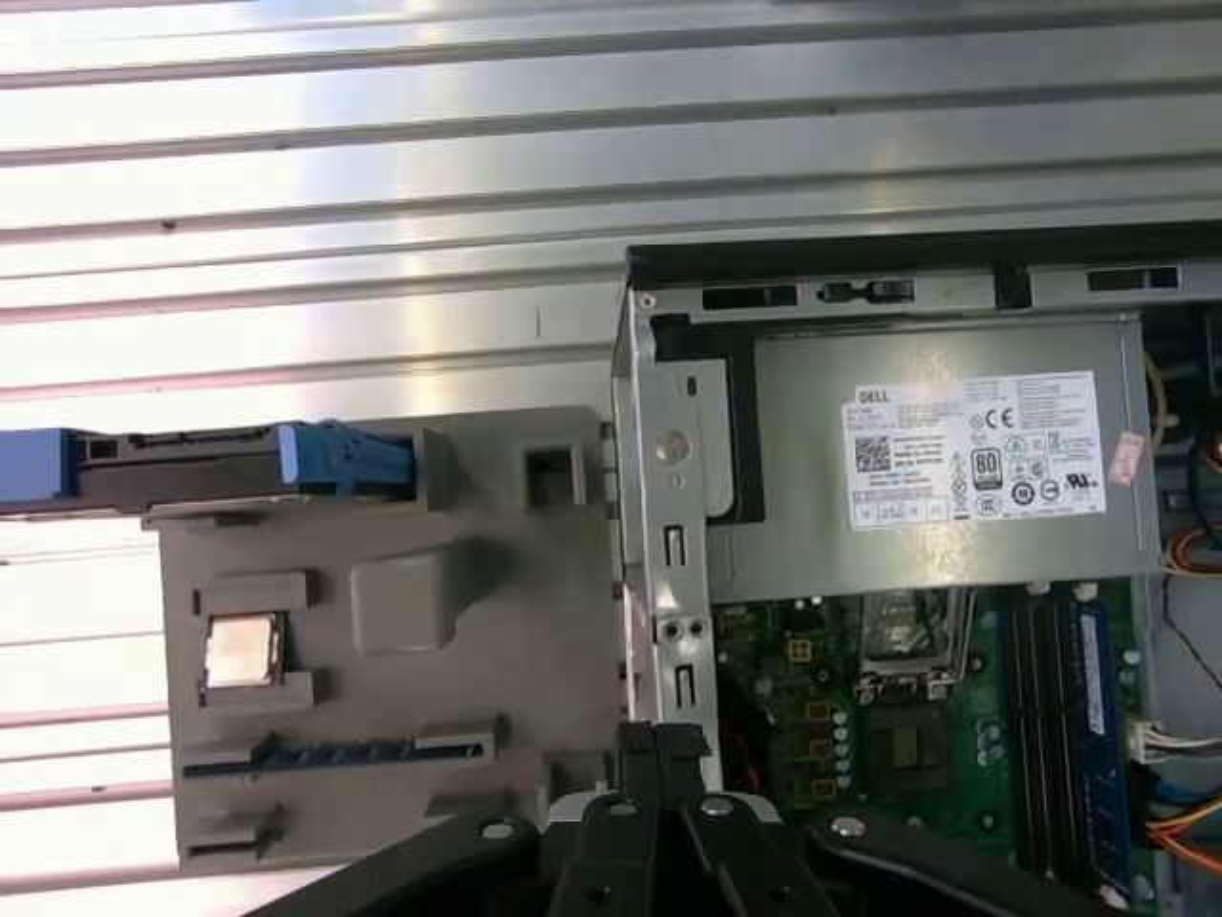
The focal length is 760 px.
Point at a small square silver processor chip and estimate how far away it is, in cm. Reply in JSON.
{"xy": [243, 644], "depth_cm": 35.5}
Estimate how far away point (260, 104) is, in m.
0.384
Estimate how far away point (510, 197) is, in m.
0.385
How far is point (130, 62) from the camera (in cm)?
38.4
